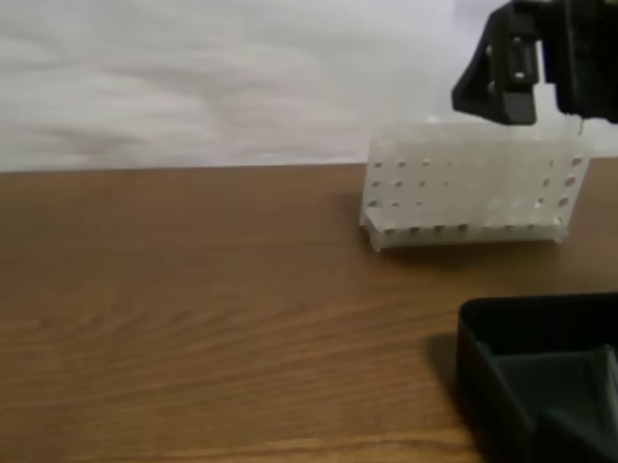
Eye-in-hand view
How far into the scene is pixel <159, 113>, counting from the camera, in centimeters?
59.5 cm.
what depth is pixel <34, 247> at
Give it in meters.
0.464 m.
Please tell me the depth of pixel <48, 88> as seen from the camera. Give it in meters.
0.559 m.
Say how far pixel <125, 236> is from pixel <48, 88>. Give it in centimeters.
19.7 cm.
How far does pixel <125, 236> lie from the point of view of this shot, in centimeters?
49.0 cm.
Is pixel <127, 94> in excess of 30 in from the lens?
No.
